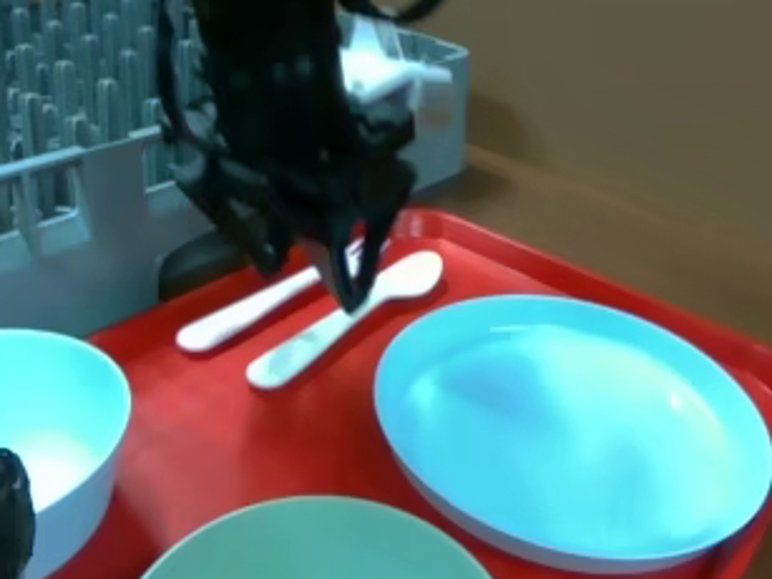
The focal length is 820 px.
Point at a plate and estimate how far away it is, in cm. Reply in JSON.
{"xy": [572, 429], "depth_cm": 39.2}
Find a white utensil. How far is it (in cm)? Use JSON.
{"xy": [411, 278], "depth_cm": 49.5}
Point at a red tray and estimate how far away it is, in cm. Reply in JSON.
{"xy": [232, 446], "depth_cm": 36.4}
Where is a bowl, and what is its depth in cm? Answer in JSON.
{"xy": [18, 391], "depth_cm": 34.4}
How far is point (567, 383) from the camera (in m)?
0.424
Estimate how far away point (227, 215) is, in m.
0.379
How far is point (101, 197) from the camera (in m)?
0.418
